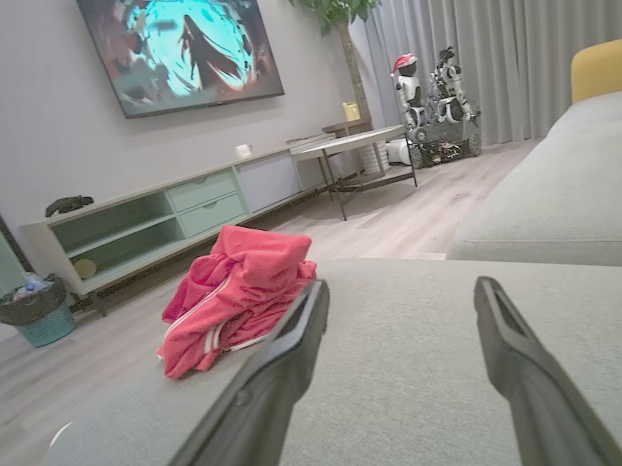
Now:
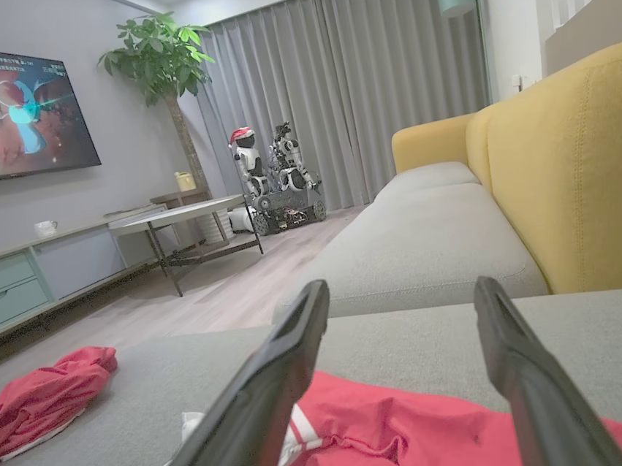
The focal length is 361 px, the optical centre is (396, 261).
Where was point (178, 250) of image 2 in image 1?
[342, 178]
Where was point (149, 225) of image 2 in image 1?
[323, 152]
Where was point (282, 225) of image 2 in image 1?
[435, 159]
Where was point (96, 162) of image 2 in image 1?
[281, 92]
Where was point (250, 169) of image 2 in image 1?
[409, 99]
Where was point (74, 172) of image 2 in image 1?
[264, 101]
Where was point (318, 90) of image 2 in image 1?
[488, 7]
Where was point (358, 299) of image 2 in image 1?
[554, 245]
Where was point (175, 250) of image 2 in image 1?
[339, 178]
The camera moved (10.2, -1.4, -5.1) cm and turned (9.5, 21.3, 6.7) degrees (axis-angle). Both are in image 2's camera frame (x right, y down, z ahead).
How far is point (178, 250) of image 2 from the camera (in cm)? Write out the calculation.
Same point in image 1: (342, 178)
Lens distortion: small
Without the rotation = (342, 178) rotated by (-9.5, -21.3, -6.7) degrees = (185, 249)
Parallax in x = 185 - 178 = 7 px, too small to triangulate
Depth: about 285.7 cm
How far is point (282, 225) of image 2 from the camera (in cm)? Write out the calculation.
Same point in image 1: (435, 159)
Lens distortion: small
Without the rotation = (435, 159) rotated by (-9.5, -21.3, -6.7) degrees = (290, 224)
Parallax in x = 290 - 282 = 8 px, too small to triangulate
Depth: about 336.3 cm
